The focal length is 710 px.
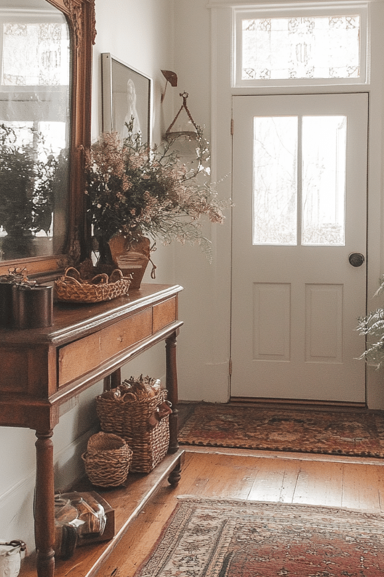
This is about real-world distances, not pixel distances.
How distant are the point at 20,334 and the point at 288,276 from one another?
2.79 meters

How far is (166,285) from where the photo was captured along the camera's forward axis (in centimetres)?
310

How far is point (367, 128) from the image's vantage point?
430cm

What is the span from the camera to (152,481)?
2869mm

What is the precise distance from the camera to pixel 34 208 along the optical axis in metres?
2.48

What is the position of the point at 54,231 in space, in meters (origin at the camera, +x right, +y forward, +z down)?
(-0.51, 2.65, -0.21)

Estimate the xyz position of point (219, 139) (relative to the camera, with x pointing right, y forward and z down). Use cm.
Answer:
(18, 449, -95)

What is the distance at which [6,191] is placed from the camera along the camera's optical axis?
2285 mm

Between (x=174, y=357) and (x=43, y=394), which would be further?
(x=174, y=357)

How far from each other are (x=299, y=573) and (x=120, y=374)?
132 cm

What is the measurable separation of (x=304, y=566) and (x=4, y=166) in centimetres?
168

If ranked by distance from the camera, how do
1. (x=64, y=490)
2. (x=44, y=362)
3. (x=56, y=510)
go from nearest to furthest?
(x=44, y=362), (x=56, y=510), (x=64, y=490)

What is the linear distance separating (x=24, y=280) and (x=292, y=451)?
2.11 metres

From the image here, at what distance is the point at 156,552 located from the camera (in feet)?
8.56

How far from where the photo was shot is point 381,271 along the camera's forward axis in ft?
14.2

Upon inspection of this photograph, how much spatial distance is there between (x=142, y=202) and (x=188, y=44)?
2.13 m

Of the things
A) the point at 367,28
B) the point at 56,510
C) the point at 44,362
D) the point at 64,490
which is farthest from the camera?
the point at 367,28

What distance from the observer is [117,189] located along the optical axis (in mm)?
2795

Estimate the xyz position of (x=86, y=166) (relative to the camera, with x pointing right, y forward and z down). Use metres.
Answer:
(-0.42, 2.85, -0.49)

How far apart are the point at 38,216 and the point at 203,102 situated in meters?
2.27

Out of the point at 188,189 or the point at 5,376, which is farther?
the point at 188,189

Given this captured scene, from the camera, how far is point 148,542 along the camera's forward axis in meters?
2.70
